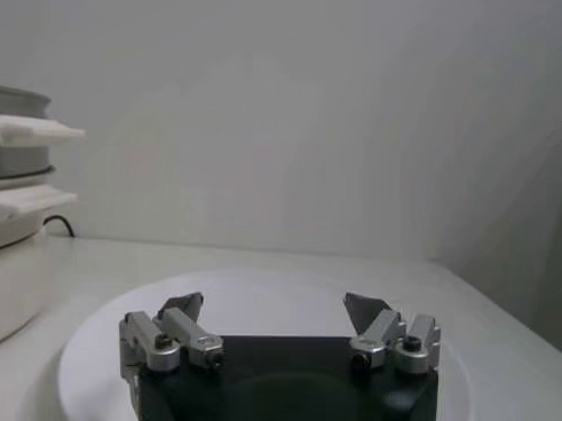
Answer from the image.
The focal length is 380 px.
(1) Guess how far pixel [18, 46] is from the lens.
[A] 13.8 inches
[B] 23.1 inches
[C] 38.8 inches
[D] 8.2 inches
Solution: B
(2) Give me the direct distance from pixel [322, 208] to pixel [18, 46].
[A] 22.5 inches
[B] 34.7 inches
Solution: A
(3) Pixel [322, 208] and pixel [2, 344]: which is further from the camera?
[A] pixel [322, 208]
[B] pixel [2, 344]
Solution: A
